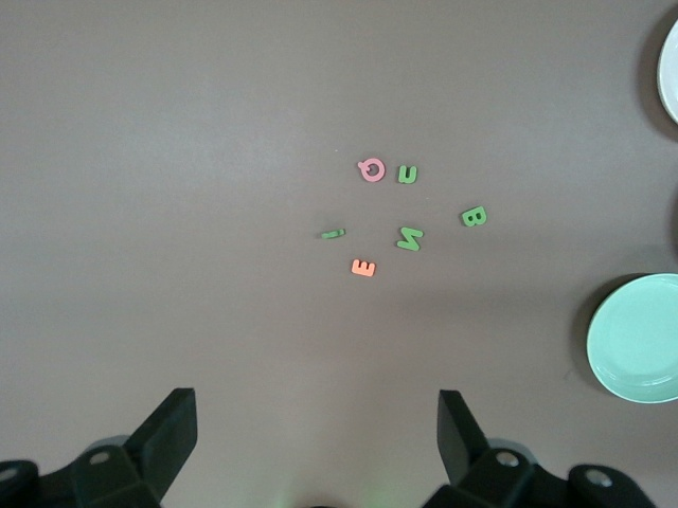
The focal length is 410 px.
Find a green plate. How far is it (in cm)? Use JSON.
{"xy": [631, 346], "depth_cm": 61.3}
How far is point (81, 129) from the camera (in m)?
0.60
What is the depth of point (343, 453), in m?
0.67
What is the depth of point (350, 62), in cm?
56.6
